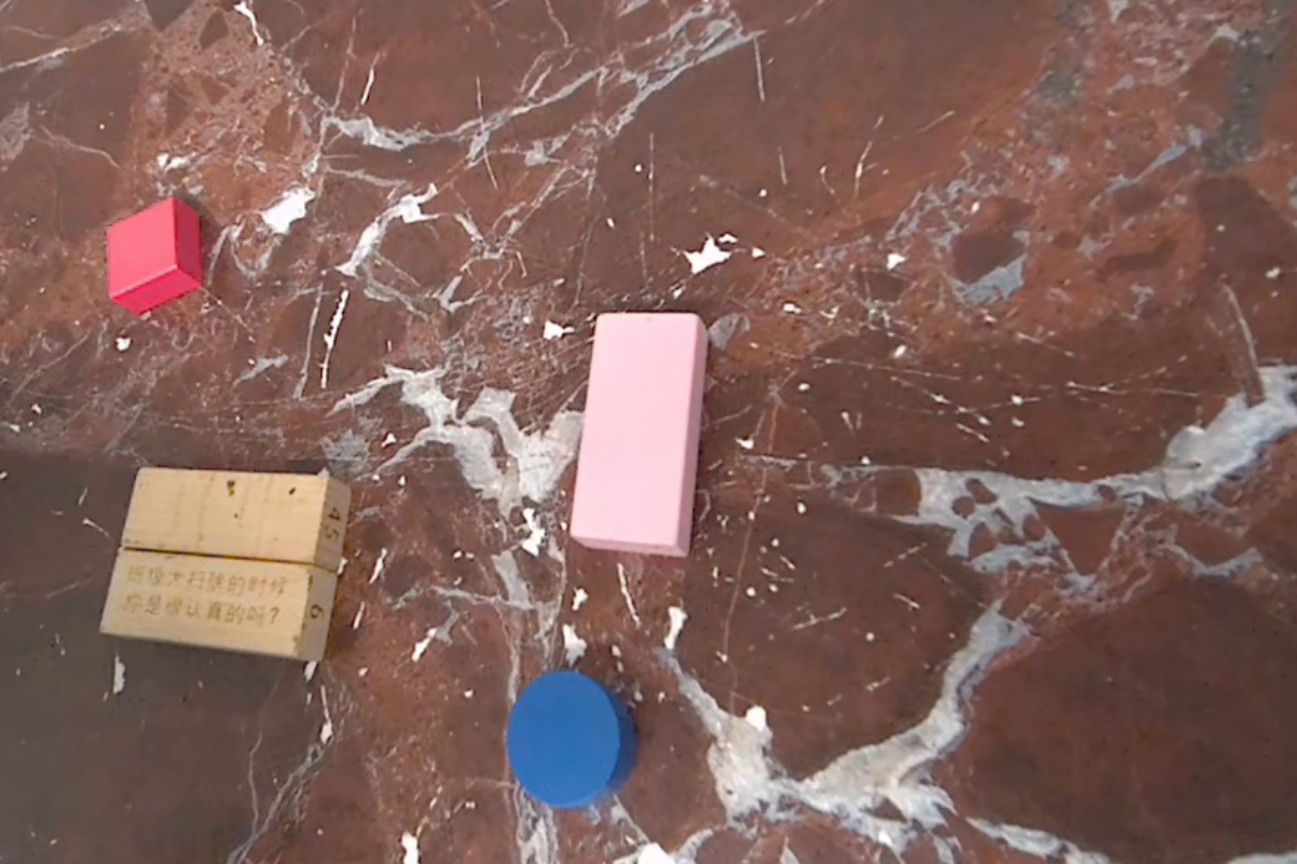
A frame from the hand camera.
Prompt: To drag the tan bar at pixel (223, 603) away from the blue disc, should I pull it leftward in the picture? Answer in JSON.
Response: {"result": "yes"}

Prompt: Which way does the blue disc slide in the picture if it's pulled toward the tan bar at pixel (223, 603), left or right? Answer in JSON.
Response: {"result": "left"}

